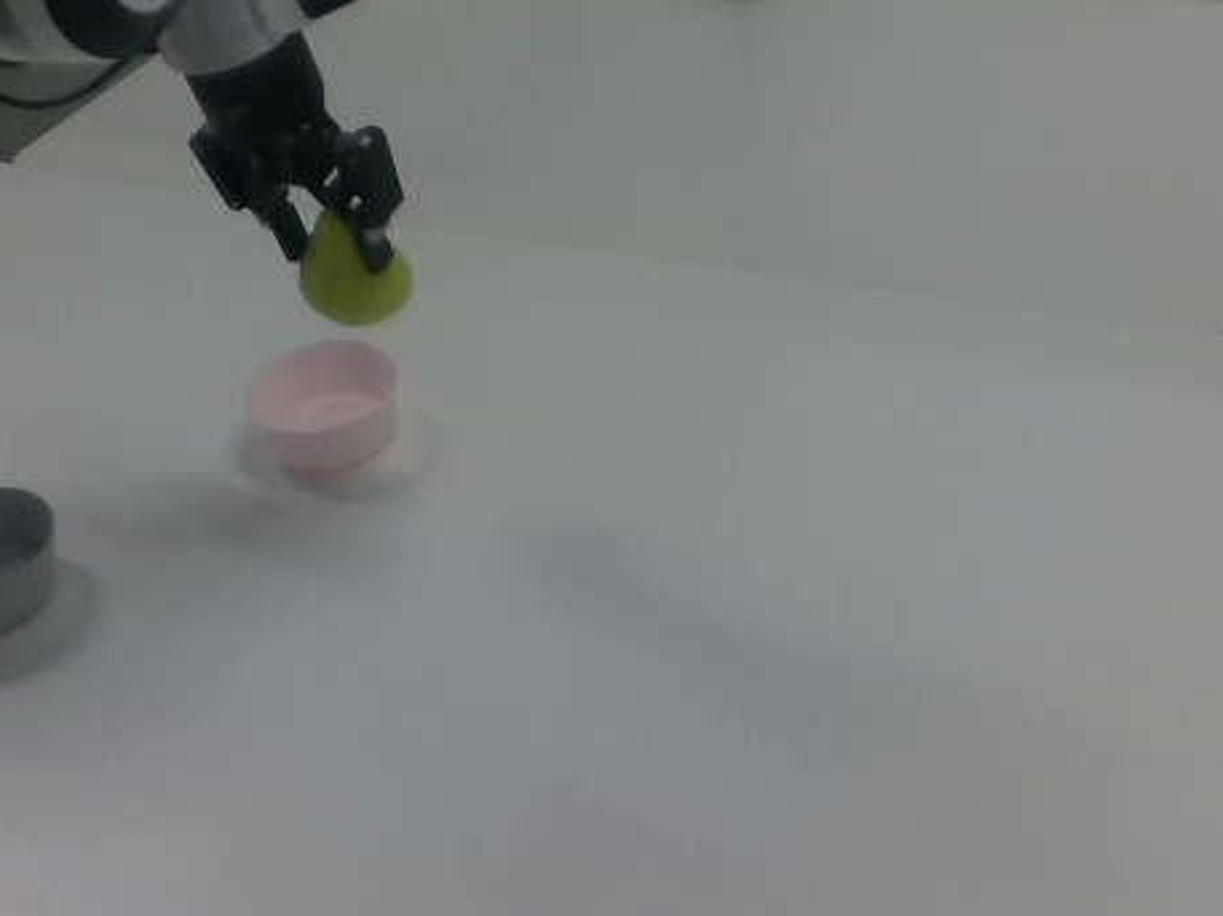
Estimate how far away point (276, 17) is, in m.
0.919
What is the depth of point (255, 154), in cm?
100.2
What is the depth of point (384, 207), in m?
1.001
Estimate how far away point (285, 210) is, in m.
1.066
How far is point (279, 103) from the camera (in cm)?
95.3
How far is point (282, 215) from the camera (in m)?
1.064
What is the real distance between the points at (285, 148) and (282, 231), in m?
0.086
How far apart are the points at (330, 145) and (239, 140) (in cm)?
5.5
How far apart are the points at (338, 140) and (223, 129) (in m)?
0.068
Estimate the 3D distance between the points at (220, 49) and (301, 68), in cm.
5.8
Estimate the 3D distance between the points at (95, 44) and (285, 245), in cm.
27.4
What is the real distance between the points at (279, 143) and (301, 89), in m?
0.047
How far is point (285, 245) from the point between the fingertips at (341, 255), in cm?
3.8
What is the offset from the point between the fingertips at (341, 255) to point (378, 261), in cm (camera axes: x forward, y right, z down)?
-2.9, 2.7, 0.5
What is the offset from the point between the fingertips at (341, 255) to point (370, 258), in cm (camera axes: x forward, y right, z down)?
-3.4, 2.2, 0.3
